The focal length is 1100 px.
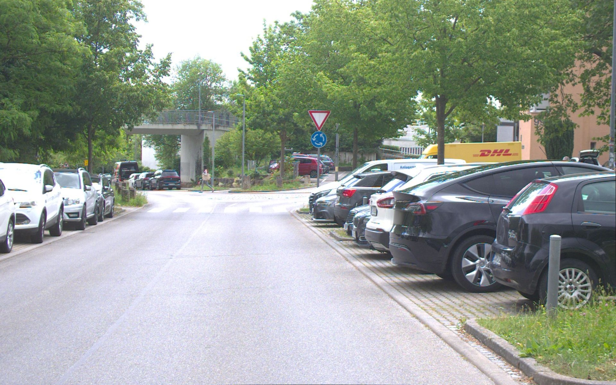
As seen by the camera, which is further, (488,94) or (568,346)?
(488,94)

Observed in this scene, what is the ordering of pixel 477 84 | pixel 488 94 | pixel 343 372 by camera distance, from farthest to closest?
pixel 477 84 → pixel 488 94 → pixel 343 372

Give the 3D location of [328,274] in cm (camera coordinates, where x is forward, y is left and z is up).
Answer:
(1652, -34, -128)

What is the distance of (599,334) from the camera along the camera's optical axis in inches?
341

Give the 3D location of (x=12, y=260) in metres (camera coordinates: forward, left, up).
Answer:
(19.42, 5.17, -1.26)

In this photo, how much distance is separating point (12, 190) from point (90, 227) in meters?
8.42

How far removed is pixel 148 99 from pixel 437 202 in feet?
85.7

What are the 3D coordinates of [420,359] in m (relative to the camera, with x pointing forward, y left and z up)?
(9.07, -0.95, -1.40)

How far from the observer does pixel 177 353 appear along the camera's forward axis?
9524 mm

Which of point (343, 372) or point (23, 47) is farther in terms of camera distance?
point (23, 47)

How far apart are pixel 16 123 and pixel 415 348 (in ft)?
89.3

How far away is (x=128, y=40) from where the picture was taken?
3953 centimetres

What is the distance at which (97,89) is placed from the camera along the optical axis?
38.5 metres

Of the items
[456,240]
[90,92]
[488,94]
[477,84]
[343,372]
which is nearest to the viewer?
[343,372]

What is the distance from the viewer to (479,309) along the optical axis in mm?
12044

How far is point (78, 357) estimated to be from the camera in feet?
30.5

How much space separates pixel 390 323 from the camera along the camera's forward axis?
11.2 metres

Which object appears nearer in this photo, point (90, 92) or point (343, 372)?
point (343, 372)

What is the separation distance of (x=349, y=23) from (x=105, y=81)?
14868mm

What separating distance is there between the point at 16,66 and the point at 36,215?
2061 cm

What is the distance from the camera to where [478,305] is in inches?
489

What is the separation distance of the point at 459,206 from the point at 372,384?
5644mm

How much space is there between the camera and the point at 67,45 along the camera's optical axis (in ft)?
120
